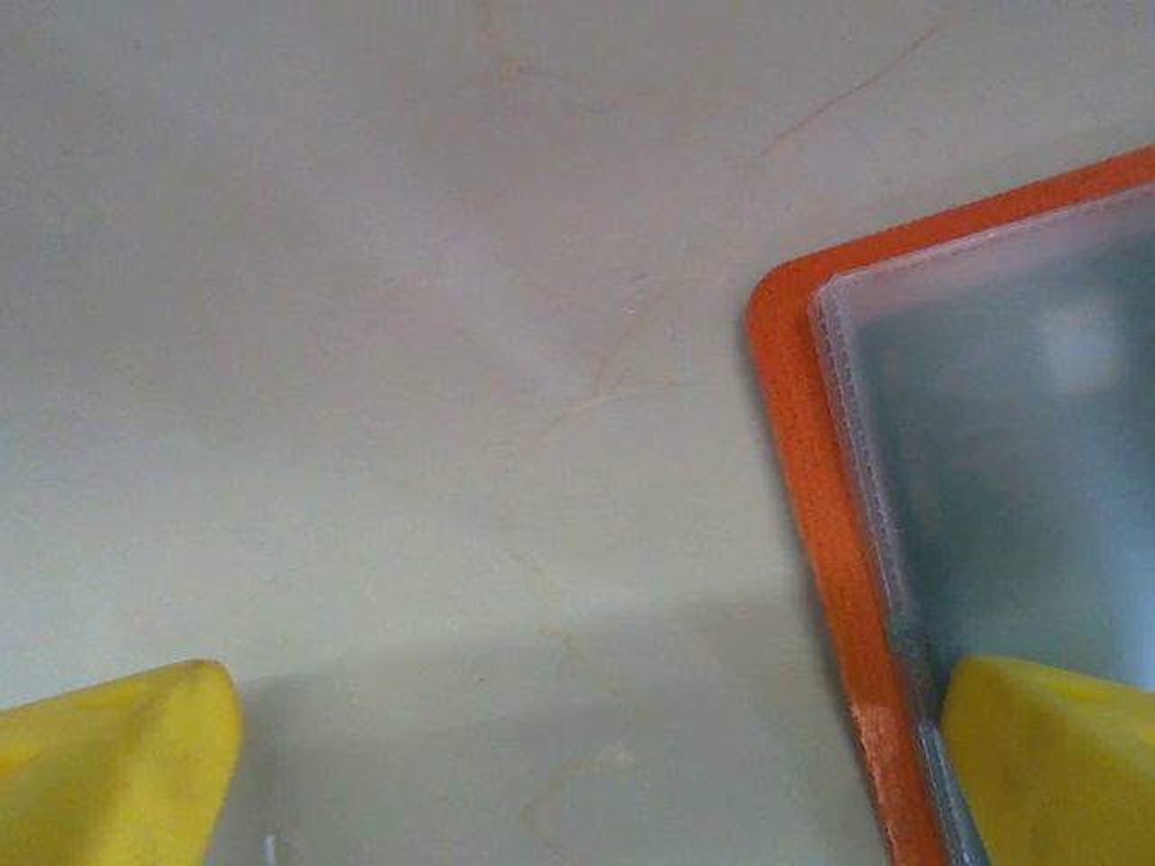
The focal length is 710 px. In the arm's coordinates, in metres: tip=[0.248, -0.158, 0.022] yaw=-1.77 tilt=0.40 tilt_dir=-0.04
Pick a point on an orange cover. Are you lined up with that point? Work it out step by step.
Orange cover: pixel (776, 320)
Where the gripper would land: (593, 672)
Offset right in the picture ≈ 0.025 m
Offset up in the picture ≈ 0.049 m
Picture right, in the arm's axes = (cos(yaw), sin(yaw)) = (cos(-1.77), sin(-1.77)) = (-0.198, -0.980)
Picture up, in the arm's axes = (-sin(yaw), cos(yaw)) = (0.980, -0.198)
Move = offset right × picture right + offset up × picture up = 0.025 × (-0.198, -0.980) + 0.049 × (0.980, -0.198) = (0.043, -0.034) m
Goal = tip + move = (0.248, -0.158) + (0.043, -0.034) = (0.291, -0.192) m
Distance to move = √(0.043² + (-0.034)²) = 0.055 m
Lined up (within 0.02 m)? 0.055 ≥ 0.02, so no
